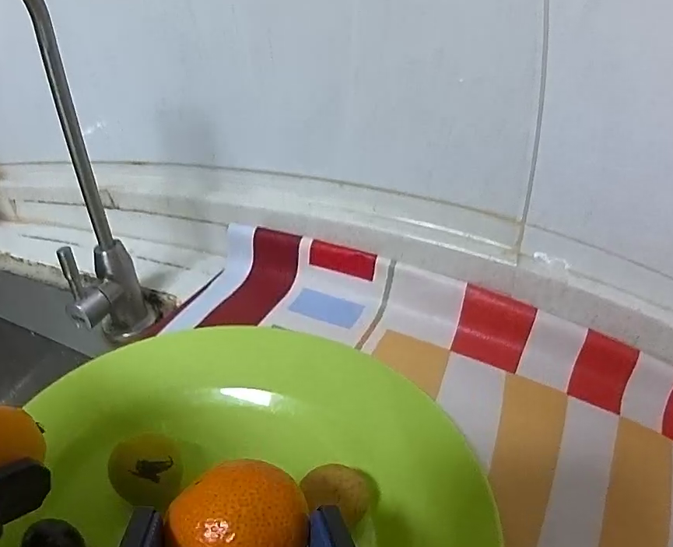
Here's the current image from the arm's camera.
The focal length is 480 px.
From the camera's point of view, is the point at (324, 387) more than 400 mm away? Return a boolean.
false
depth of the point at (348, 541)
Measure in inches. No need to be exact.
4 in
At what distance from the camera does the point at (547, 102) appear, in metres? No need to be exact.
0.22 m
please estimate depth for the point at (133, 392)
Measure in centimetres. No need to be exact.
20 cm
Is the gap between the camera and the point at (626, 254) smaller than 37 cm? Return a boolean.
true
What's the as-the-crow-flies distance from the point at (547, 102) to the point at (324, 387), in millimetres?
181 mm
